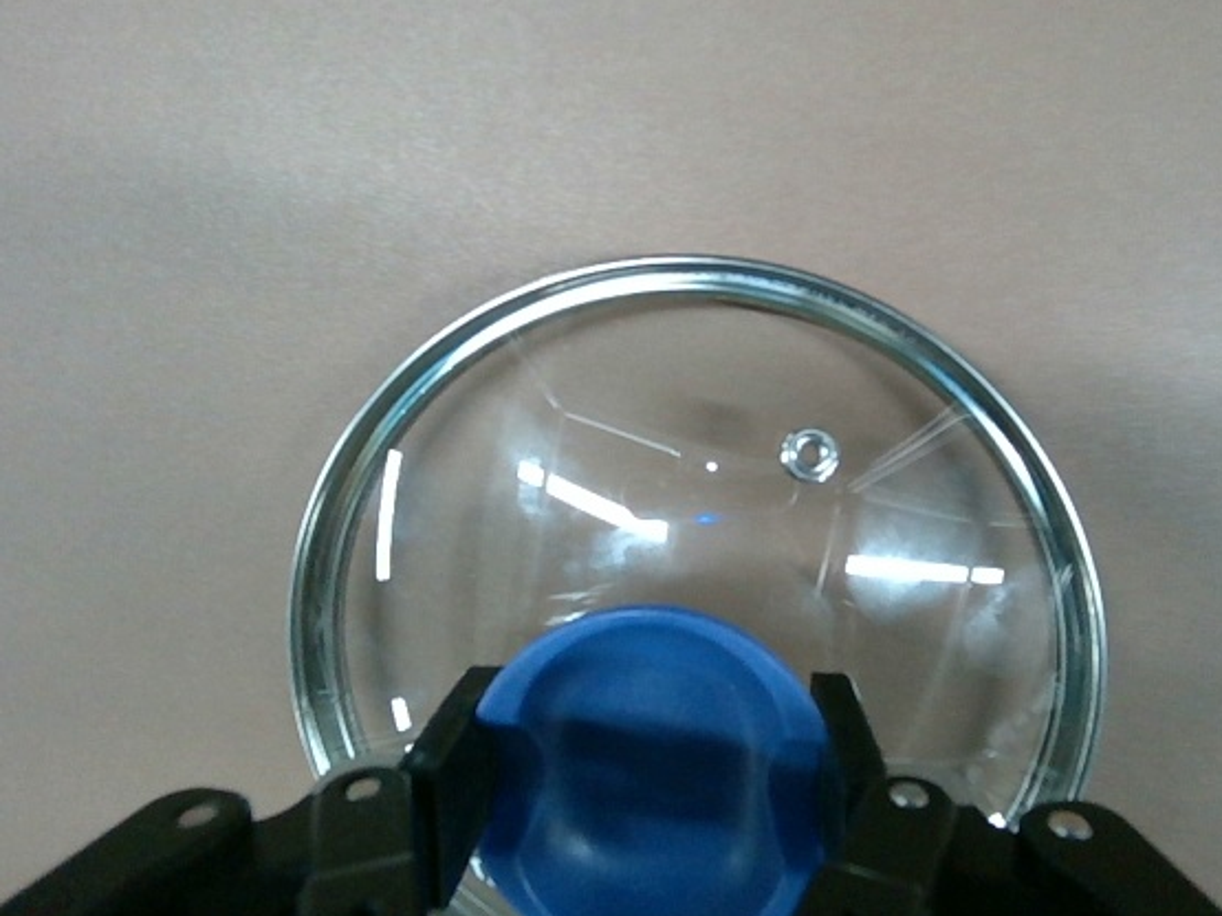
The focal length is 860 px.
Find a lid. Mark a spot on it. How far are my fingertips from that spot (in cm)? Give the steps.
Where the fingertips would meet: at (657, 746), depth ~ 16.4 cm
Lid: at (736, 441), depth ~ 18.0 cm
Forward = object depth - fingertip depth = 18.0 - 16.4 = 1.6 cm
Right of the fingertips ~ 1.6 cm
Down from the fingertips ~ -5.8 cm
Straight-line distance = sqrt(forward**2 + right**2 + down**2) = sqrt(1.6**2 + 1.6**2 + (-5.8)**2) = 6.2 cm
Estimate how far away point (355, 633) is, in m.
0.189
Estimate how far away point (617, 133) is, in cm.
18.5
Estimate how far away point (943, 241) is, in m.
0.185
